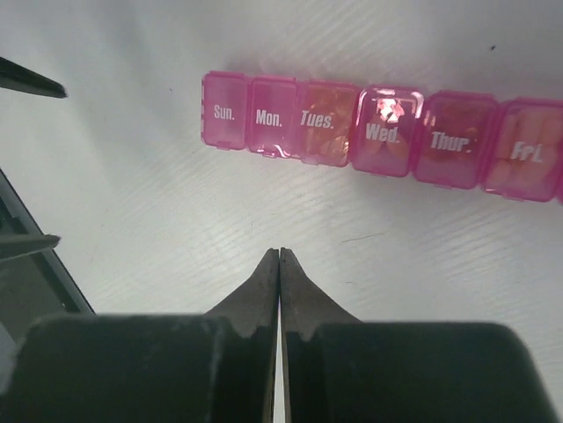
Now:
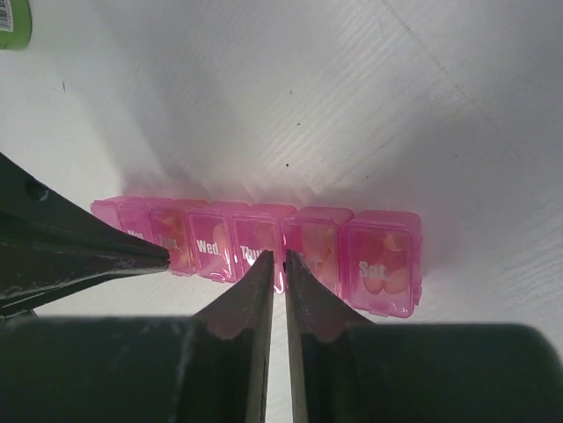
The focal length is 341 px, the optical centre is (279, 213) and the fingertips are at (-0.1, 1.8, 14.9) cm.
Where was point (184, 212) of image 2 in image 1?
[355, 89]
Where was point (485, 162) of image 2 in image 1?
out of view
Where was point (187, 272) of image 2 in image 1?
[341, 162]
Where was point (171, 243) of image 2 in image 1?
[322, 121]
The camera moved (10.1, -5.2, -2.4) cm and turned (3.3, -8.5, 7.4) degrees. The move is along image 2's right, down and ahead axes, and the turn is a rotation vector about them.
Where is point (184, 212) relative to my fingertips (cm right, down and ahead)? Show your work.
In image 1: (355, 89)
Lens distortion: small
Without the rotation = (355, 89) rotated by (-3.3, 8.5, -7.4) degrees = (392, 94)
Parallax in x = 392 − 184 = 208 px
Pixels from centre = 392 − 279 = 113 px
Depth = (focal length × move right − pixels from centre × move ahead) / parallax = (341 × 10.1 − 113 × (-2.4)) / 208 = (3444.1 − (-271.2)) / 208 = 3715.3 / 208 = 17.9 cm
Right of the camera = (x − centre x) × depth / focal length = (184 − 279) × 17.9 / 341 = -5.0 cm
Down from the camera = (y − centre y) × depth / focal length = (212 − 213) × 17.9 / 341 = -0.1 cm
Offset = (right, down, depth) − fingertips = (-5.0, -0.1, 17.9) − (-0.1, 1.8, 14.9) = (-4.9, -1.9, 3.0) cm
Would the fingertips close on that exact spot? no
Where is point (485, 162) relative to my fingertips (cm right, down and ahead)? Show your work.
In image 1: out of view, so can't triangulate
Depth ≈ 13.3 cm
Right of the camera ≈ 8.2 cm
Down from the camera ≈ -2.0 cm
Offset = (right, down, depth) − fingertips = (8.2, -2.0, 13.3) − (-0.1, 1.8, 14.9) = (8.3, -3.8, -1.6) cm
Would the fingertips close on that exact spot? no
